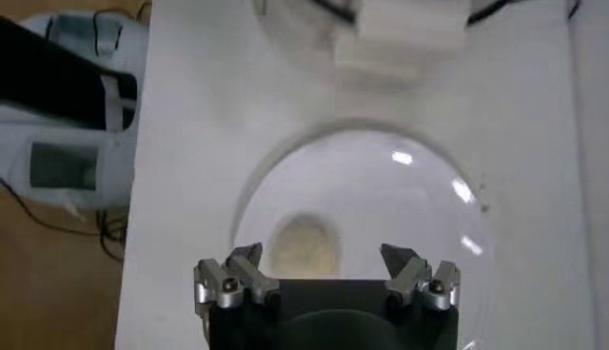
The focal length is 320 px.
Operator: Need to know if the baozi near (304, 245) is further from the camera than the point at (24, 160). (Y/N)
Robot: N
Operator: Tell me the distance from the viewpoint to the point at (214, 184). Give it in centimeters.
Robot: 37.9
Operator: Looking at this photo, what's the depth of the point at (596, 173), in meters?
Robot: 0.415
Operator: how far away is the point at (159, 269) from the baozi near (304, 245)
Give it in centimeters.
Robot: 16.9
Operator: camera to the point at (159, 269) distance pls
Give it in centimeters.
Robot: 36.0
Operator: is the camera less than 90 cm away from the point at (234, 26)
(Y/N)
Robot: Y
